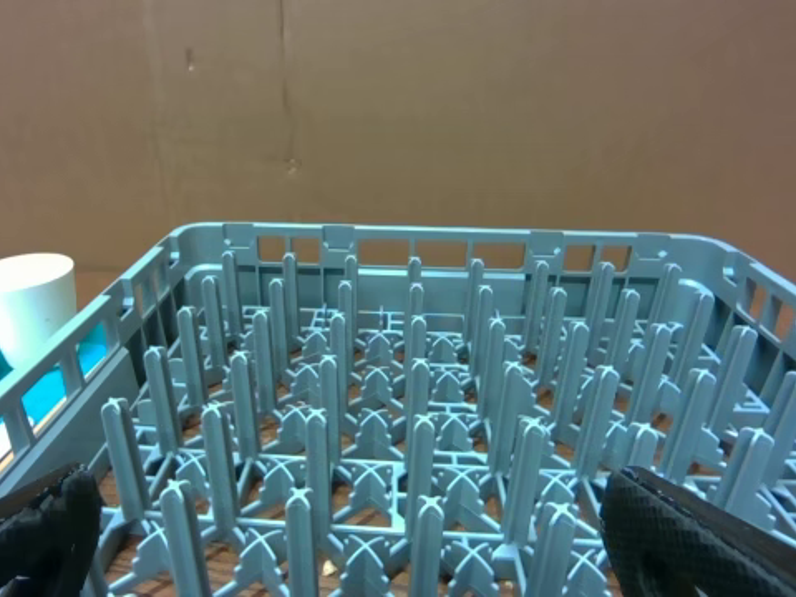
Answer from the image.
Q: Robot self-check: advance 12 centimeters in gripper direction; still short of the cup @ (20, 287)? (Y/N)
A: Y
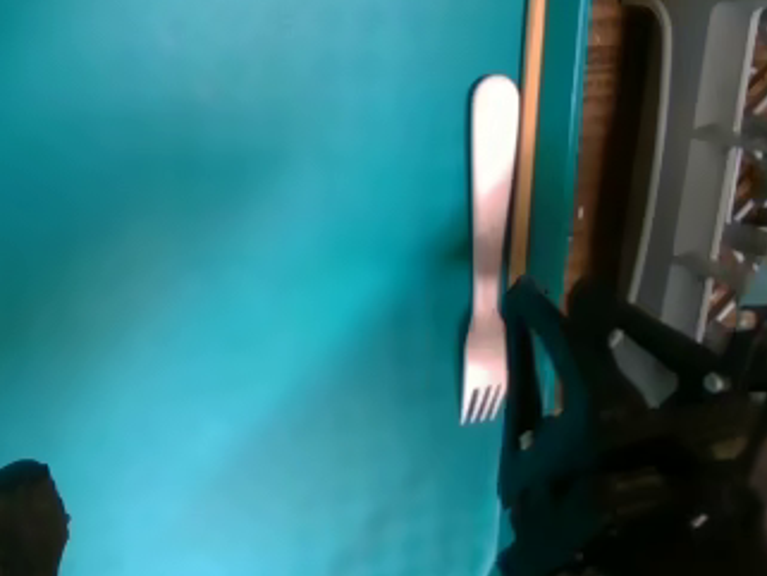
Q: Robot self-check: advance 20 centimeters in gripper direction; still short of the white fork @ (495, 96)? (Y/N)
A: Y
